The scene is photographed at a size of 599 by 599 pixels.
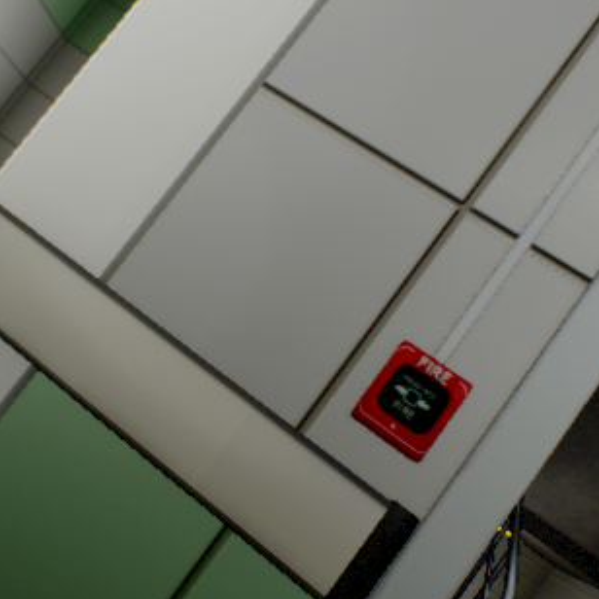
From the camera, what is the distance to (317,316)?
104cm

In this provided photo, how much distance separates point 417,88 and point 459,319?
424 millimetres

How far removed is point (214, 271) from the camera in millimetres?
1072

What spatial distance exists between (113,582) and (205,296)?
0.49m

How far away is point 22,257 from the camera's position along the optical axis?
1042 mm

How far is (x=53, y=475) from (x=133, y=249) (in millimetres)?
410

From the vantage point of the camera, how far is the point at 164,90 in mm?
1132

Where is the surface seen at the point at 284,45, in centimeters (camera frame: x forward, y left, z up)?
(114, 3, 45)

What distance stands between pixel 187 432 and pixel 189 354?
4.9 inches

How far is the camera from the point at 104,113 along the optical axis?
1128 mm

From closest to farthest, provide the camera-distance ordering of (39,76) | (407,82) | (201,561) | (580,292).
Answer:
(201,561), (580,292), (407,82), (39,76)

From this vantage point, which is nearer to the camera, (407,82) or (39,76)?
(407,82)

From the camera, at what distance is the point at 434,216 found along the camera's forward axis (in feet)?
3.52

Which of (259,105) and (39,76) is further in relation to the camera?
(39,76)

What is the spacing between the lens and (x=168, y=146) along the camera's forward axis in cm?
110

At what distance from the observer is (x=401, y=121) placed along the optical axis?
112 centimetres

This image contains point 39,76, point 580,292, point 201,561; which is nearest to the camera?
point 201,561

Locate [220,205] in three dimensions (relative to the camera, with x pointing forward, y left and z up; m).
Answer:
(1.10, 0.14, 0.16)

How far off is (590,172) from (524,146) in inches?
4.4

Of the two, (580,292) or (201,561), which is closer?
(201,561)

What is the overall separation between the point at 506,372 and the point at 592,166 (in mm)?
374

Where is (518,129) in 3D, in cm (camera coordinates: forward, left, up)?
(110, -36, 28)

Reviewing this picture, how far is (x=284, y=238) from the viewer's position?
1.08 metres
